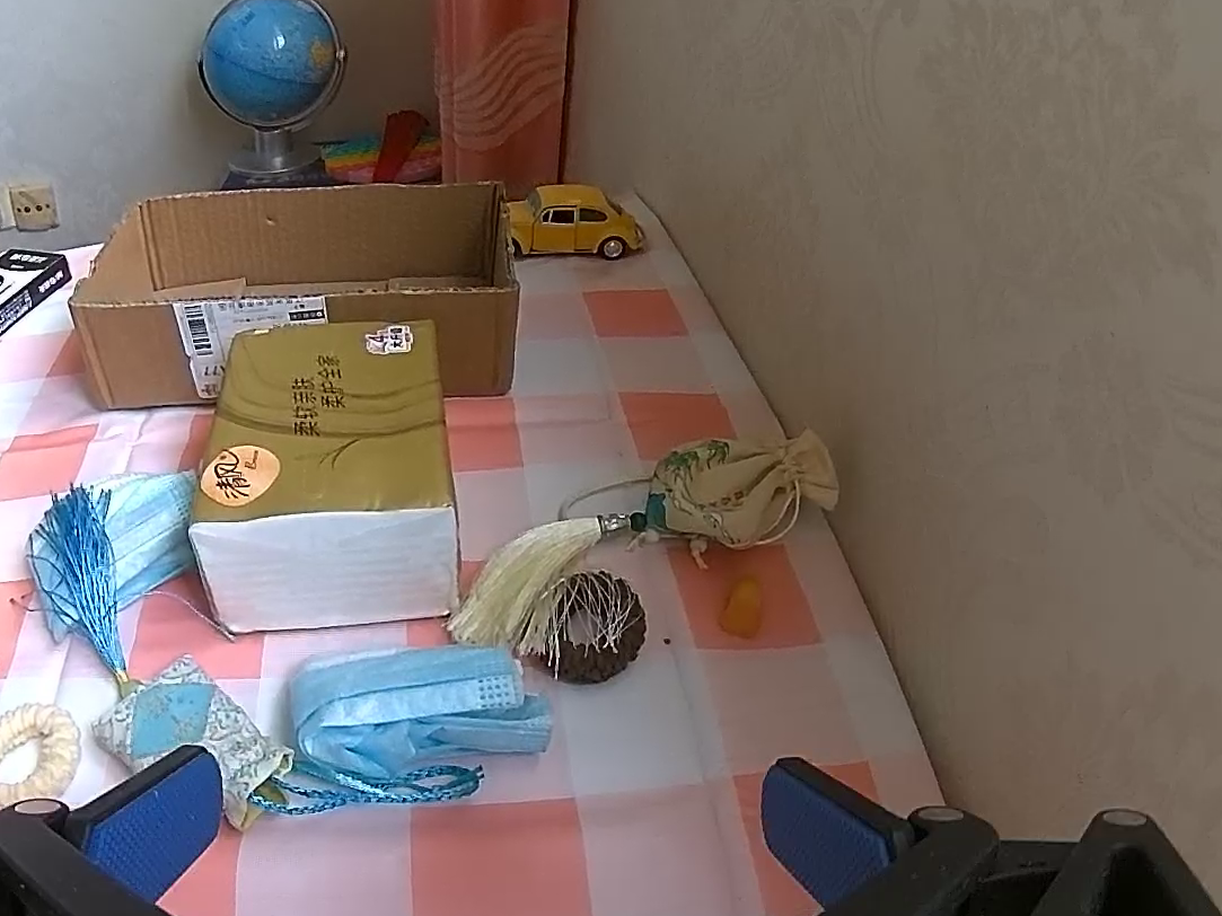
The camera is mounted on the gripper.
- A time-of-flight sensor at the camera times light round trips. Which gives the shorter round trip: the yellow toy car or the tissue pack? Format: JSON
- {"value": "the tissue pack"}
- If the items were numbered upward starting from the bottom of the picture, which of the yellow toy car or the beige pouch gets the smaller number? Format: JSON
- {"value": "the beige pouch"}
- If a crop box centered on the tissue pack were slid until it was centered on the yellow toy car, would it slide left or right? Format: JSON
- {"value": "right"}
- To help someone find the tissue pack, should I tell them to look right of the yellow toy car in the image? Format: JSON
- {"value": "no"}
